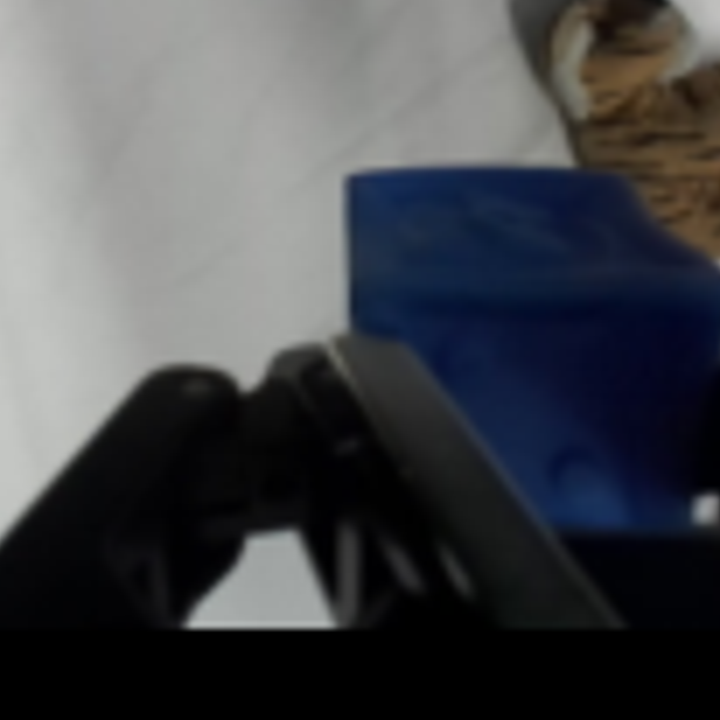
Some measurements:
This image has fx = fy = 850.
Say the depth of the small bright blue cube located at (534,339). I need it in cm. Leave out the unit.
12.1

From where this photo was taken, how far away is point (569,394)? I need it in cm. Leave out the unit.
12.4

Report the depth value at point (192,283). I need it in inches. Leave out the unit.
16.4

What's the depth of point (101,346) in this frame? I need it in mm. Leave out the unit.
427

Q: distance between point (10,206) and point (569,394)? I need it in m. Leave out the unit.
0.343

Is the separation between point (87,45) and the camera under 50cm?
yes

